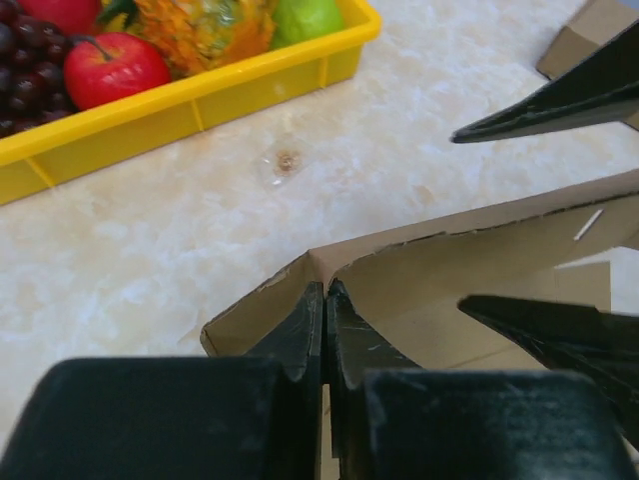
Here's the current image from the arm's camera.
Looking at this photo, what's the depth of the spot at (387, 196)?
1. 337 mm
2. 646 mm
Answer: 1
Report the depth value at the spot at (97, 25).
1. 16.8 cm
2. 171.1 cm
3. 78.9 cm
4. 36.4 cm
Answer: 4
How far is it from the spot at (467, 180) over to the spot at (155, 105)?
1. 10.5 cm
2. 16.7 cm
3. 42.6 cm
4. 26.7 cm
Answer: 4
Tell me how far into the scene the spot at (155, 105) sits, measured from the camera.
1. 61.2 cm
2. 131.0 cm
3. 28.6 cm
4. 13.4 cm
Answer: 3
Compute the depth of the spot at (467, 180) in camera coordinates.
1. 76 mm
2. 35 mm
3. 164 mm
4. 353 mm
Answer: 4
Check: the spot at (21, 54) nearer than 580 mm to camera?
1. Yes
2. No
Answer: 1
